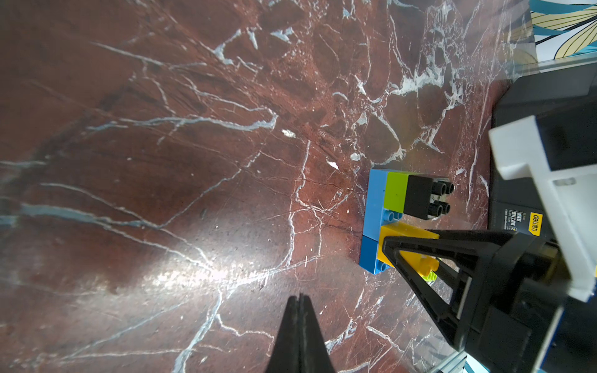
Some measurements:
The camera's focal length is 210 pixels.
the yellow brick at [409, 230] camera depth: 0.188 m
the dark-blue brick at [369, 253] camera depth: 0.210 m
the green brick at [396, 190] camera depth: 0.186 m
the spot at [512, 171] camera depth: 0.123 m
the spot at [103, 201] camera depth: 0.096 m
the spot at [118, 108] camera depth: 0.094 m
